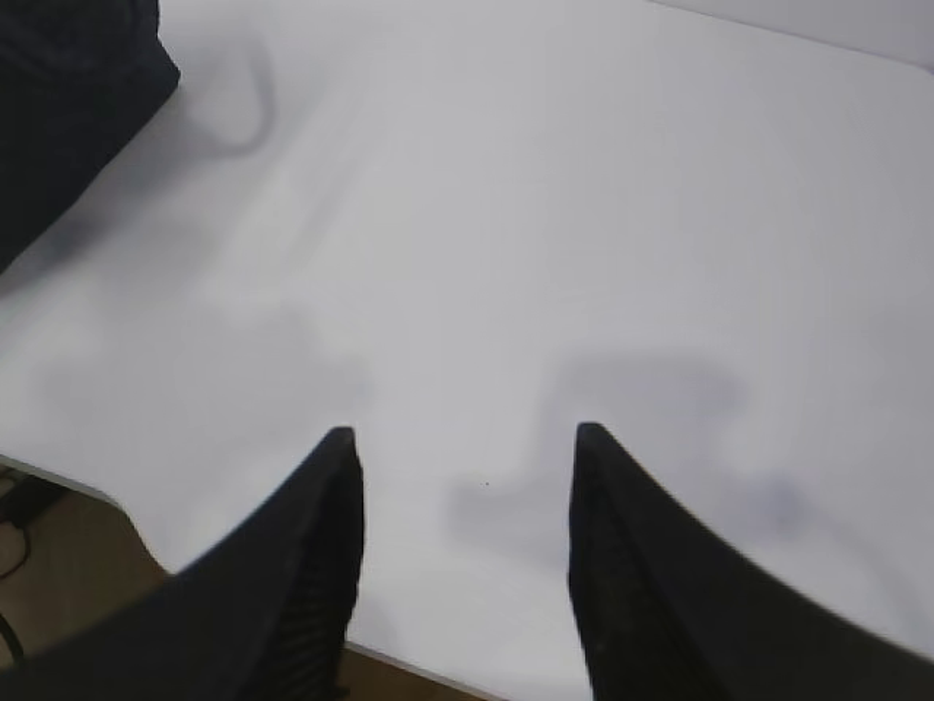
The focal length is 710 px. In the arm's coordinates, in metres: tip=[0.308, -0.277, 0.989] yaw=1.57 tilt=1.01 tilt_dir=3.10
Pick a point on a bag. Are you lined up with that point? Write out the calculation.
Bag: at (66, 102)
Where the gripper would land if it went straight down: (417, 671)
Error right in the image ≈ -0.204 m
Error up in the image ≈ 0.284 m
Image right, in the arm's axes = (cos(yaw), sin(yaw)) = (cos(1.57), sin(1.57)) = (0.001, 1.000)
Image up, in the arm's axes = (-sin(yaw), cos(yaw)) = (-1.000, 0.001)
Move = error right × image right + error up × image up = -0.204 × (0.001, 1.000) + 0.284 × (-1.000, 0.001) = (-0.284, -0.204) m
New position = tip + move = (0.308, -0.277) + (-0.284, -0.204) = (0.024, -0.481) m
Distance to move = √((-0.284)² + (-0.204)²) = 0.350 m
Lined up (within 0.02 m)? 0.350 ≥ 0.02, so no
